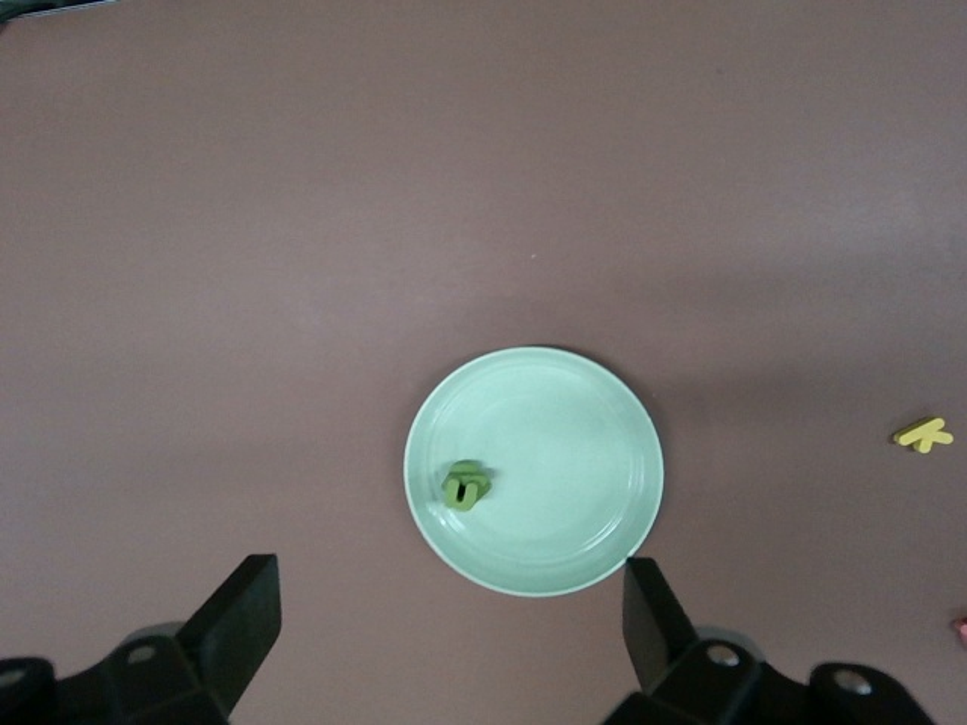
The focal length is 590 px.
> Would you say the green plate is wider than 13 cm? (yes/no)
yes
